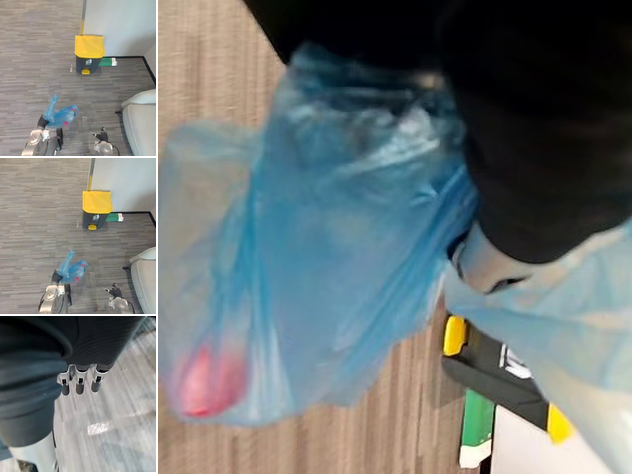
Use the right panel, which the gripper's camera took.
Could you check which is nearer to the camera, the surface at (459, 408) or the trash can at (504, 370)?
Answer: trash can at (504, 370)
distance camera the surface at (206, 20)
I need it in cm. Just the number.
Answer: 53.6
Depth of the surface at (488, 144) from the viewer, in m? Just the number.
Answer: 0.059
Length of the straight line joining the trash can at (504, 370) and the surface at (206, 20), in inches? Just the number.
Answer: 35.5
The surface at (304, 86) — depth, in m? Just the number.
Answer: 0.095
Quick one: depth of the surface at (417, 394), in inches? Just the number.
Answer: 37.4
